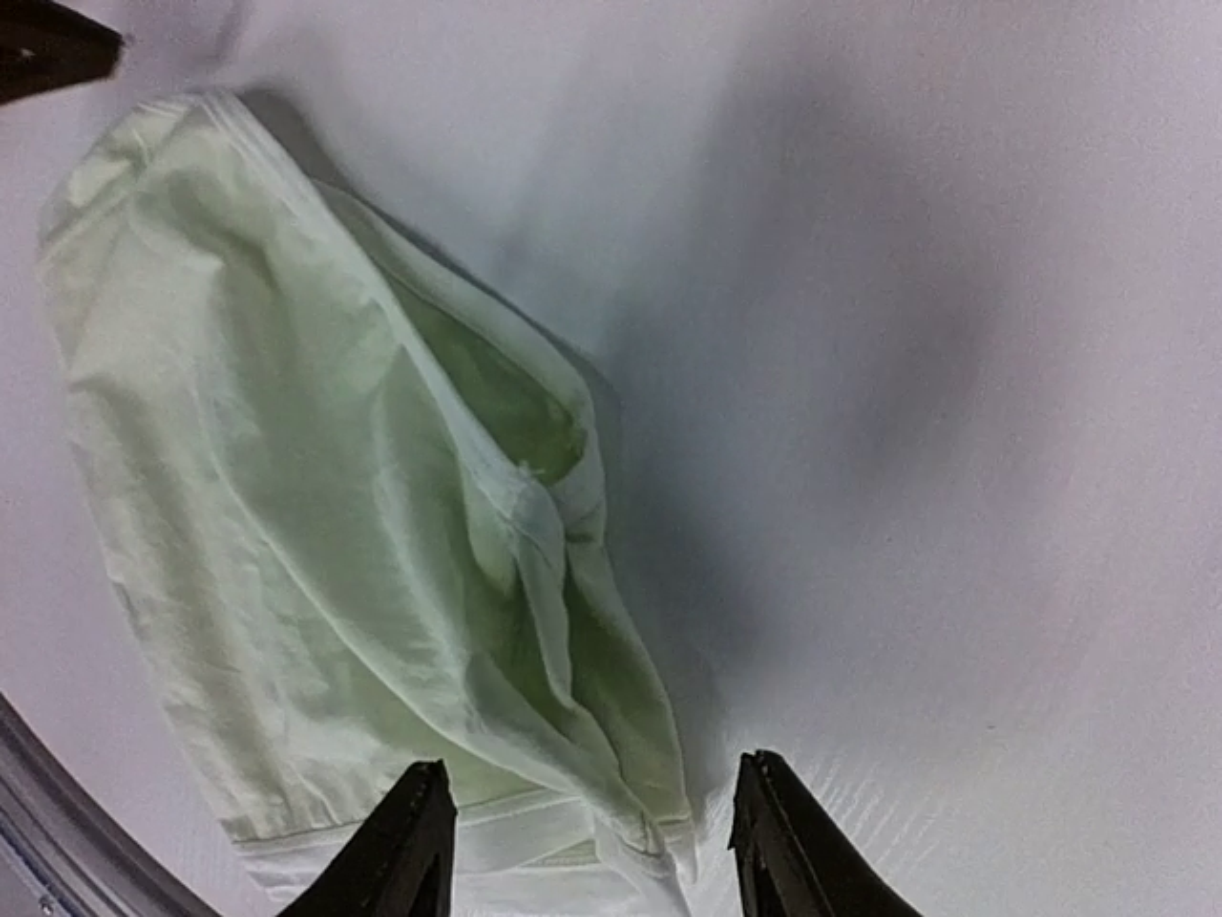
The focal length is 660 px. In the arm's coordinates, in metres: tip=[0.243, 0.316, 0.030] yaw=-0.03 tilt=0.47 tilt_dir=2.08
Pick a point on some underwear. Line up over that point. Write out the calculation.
Underwear: at (325, 514)
Where the gripper would land: (634, 710)
Offset right in the image ≈ -0.063 m
Offset up in the image ≈ 0.039 m
Image right, in the arm's axes = (cos(yaw), sin(yaw)) = (cos(-0.03), sin(-0.03)) = (1.000, -0.030)
Image up, in the arm's axes = (-sin(yaw), cos(yaw)) = (0.030, 1.000)
Move = offset right × image right + offset up × image up = -0.063 × (1.000, -0.030) + 0.039 × (0.030, 1.000) = (-0.062, 0.041) m
Goal = tip + move = (0.243, 0.316) + (-0.062, 0.041) = (0.181, 0.357) m
Distance to move = √((-0.062)² + 0.041²) = 0.074 m
Lined up to begin with (within 0.02 m)? 0.074 ≥ 0.02, so no
